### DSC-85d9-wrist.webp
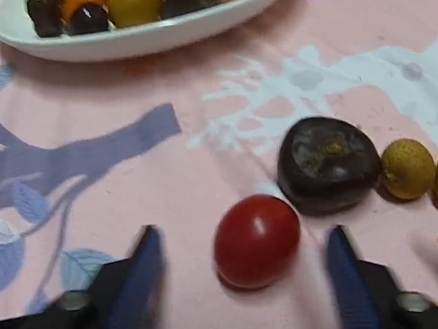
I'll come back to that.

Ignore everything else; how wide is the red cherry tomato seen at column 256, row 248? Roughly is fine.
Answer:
Approx. 1in
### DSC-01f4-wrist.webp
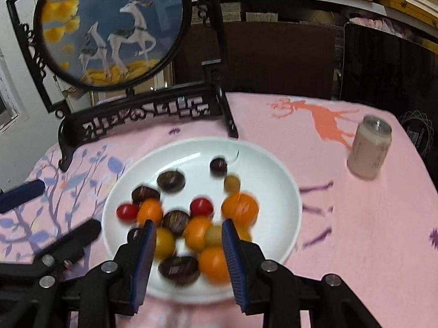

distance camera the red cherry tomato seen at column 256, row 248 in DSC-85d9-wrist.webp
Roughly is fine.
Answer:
Approx. 4in
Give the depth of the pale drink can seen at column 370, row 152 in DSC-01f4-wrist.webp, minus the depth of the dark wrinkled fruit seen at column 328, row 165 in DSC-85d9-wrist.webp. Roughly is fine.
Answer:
4in
